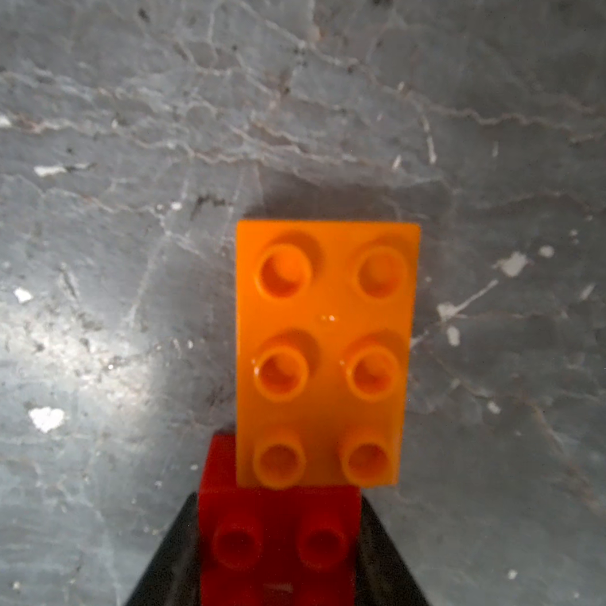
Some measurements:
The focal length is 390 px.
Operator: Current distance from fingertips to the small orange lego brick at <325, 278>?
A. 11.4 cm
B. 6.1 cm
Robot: B. 6.1 cm
